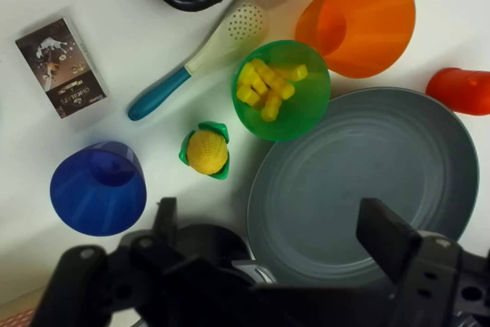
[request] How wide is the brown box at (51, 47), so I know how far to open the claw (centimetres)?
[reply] Roughly 5.0 cm
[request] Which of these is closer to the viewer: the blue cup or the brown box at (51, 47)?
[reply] The brown box
